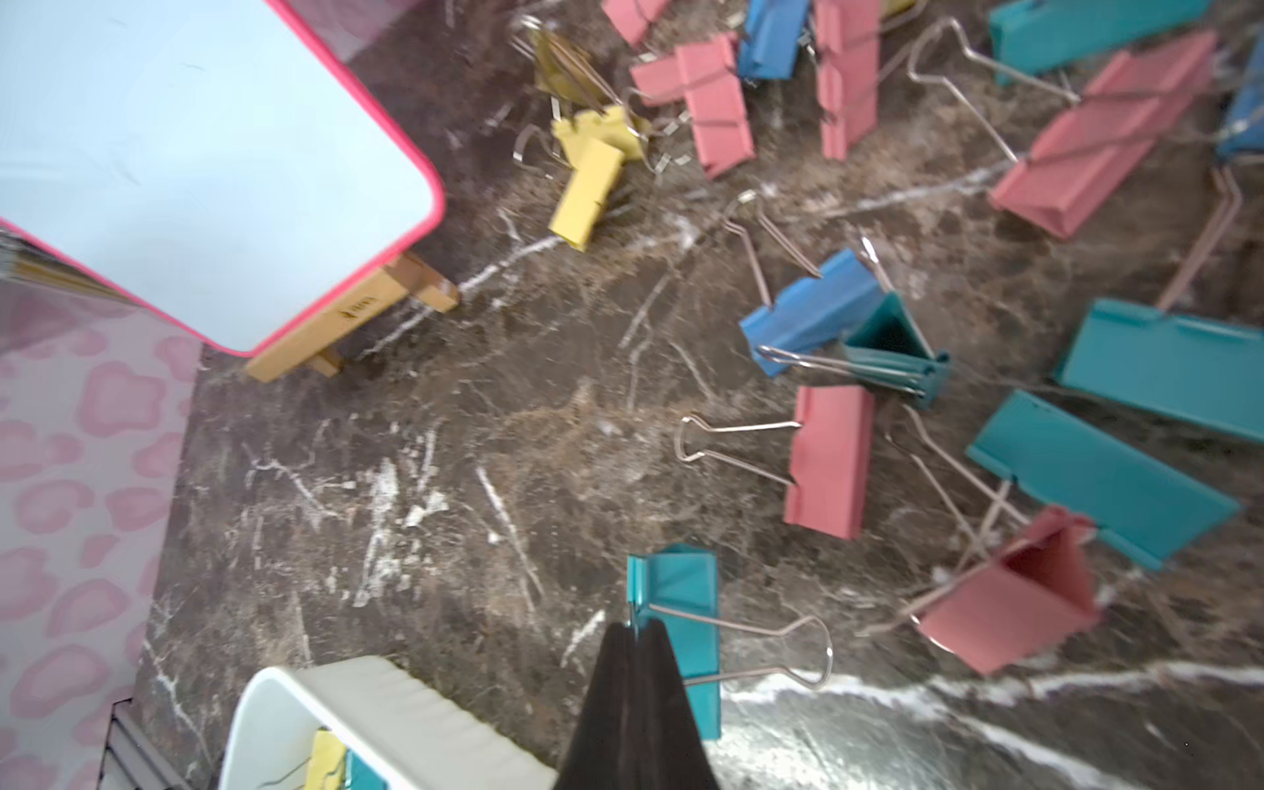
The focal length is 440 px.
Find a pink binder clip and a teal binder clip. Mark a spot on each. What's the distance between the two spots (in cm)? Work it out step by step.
Pink binder clip: at (831, 421), depth ≈ 16.6 cm
Teal binder clip: at (1152, 508), depth ≈ 12.1 cm
Difference in the image plane ≈ 7.0 cm
Depth difference = 16.6 - 12.1 = 4.5 cm
Total distance = √(difference in the image plane² + depth difference²) = √(7.0² + 4.5²) = 8.3 cm
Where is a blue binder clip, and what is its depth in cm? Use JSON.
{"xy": [774, 47], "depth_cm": 20.1}
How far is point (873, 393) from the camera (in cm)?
17.3
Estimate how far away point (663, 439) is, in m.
0.217
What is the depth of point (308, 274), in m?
0.299
